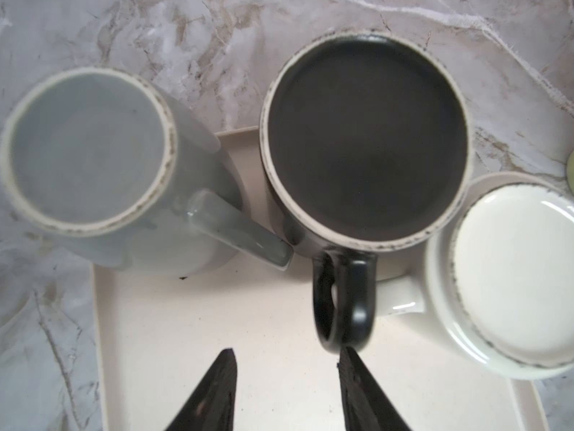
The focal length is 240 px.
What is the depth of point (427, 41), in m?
0.207
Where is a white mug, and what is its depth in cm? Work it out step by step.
Location: (507, 296)
Opposite edges: (466, 357), (549, 186)
Span in the image = sqrt((549 - 466)^2 + (357 - 186)^2) = 190 px
True span ≈ 7.5 cm
Distance = focal length * true span / span in the image = 240 * 7.5 / 190 = 9.5 cm
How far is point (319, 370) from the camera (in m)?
0.163
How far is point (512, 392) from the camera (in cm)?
16.8
